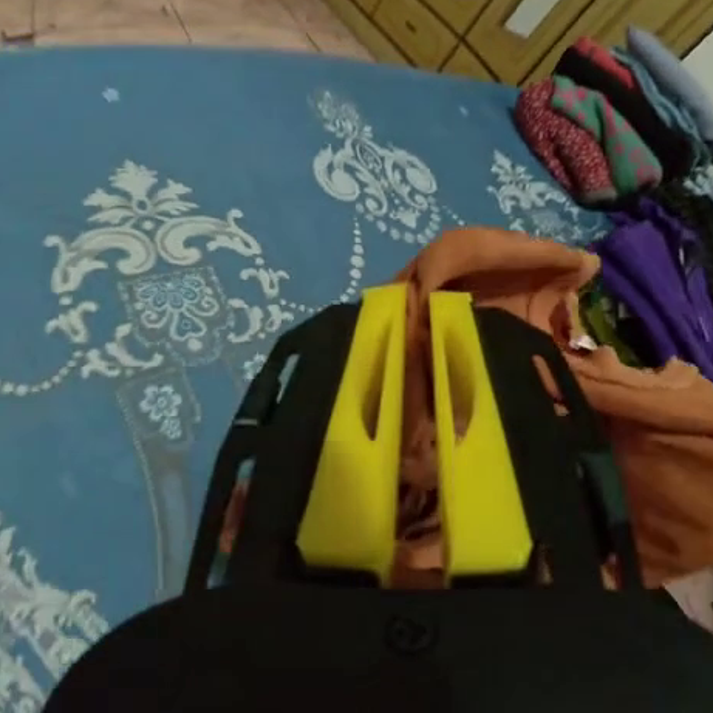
From the viewpoint, point (85, 296) is farther than point (44, 452) by approximately 9 cm.
Of the two, point (424, 31) and point (220, 373), the one nearest the camera is point (220, 373).
Of point (110, 294) and point (648, 45), the one sitting further away is point (648, 45).
